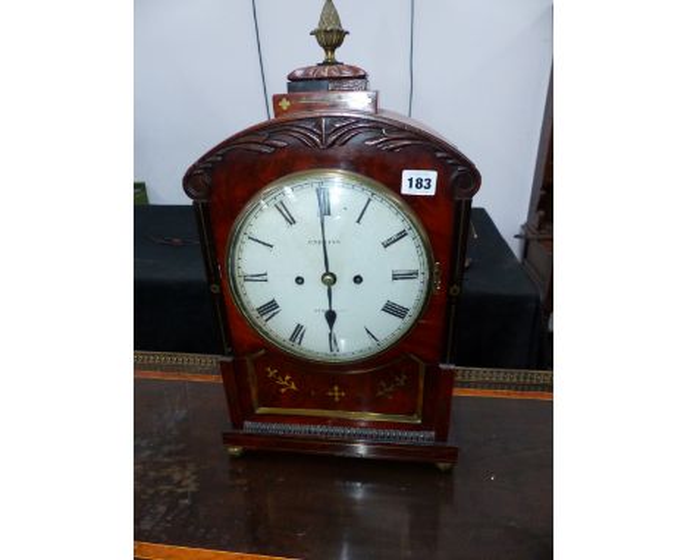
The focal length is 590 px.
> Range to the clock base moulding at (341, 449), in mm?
704 mm
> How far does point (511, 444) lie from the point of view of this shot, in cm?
73 cm
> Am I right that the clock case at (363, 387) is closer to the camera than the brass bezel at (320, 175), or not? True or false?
false
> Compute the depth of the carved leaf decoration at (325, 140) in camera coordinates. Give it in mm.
584 mm
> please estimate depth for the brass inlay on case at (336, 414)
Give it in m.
0.71 m
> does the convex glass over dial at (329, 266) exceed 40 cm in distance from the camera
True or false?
true
